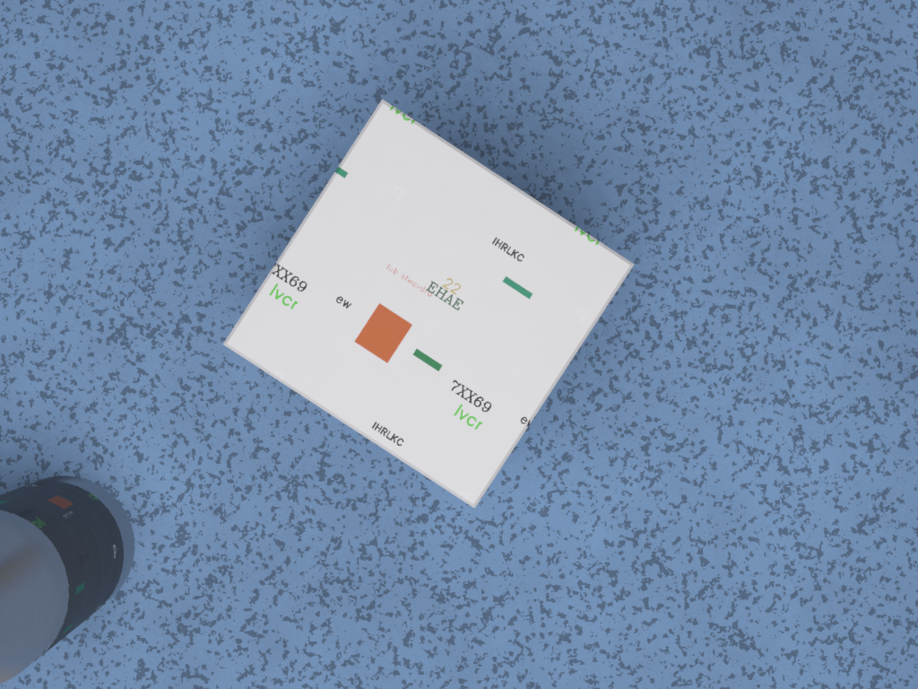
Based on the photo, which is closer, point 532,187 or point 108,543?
point 108,543

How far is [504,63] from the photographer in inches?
17.41

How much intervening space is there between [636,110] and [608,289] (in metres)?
0.14

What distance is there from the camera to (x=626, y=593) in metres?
0.45

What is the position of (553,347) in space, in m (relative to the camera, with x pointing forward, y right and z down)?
(0.322, 0.023, 0.001)

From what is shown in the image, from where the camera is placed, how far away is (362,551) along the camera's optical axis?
1.461 ft

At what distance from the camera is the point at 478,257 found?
321 millimetres

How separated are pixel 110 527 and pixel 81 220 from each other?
0.337 feet

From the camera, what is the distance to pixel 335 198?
32.1 centimetres

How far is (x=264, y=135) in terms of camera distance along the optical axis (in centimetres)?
44.2

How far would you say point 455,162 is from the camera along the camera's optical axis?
0.32 metres

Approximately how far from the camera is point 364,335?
0.32m

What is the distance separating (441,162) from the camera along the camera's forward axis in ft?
1.05

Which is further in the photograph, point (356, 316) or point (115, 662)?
point (115, 662)

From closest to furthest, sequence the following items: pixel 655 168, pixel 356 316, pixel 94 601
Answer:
pixel 356 316
pixel 94 601
pixel 655 168

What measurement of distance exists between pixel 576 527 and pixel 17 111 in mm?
232

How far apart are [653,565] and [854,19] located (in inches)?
7.61

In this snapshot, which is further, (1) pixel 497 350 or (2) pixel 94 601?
(2) pixel 94 601

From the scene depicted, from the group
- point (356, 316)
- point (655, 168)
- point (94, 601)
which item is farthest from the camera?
point (655, 168)

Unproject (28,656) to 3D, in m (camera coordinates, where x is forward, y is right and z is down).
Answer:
(0.353, -0.114, 0.083)

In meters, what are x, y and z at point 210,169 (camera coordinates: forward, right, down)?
(0.443, -0.083, -0.058)

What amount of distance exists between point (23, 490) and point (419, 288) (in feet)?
0.53

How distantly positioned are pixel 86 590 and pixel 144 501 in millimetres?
60
